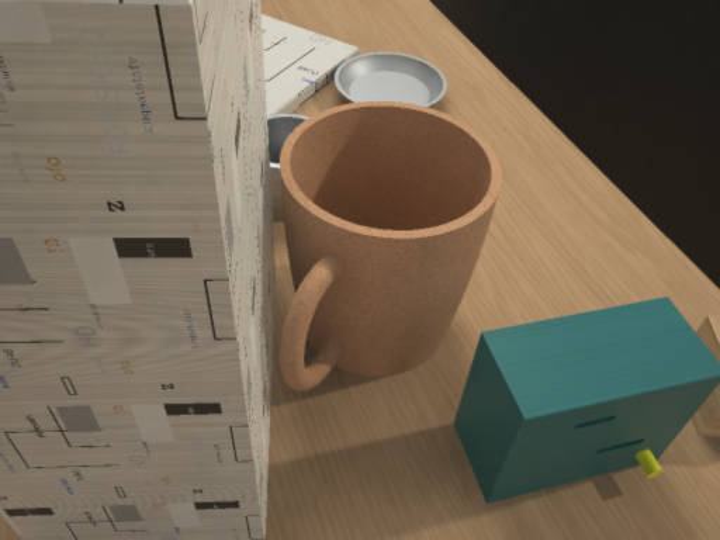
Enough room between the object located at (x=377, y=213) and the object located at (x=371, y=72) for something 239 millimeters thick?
No.
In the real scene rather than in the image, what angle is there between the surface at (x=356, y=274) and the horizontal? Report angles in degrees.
88
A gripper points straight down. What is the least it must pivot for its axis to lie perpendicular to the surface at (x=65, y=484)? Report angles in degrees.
90
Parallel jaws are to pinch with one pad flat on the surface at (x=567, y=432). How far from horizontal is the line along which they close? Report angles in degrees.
0
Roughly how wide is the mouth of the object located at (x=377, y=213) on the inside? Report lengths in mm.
89
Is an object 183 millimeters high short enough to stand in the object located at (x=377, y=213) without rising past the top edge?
No.
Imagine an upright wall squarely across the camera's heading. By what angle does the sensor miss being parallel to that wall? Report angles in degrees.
46
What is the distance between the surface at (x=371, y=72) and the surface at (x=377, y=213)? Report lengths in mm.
220
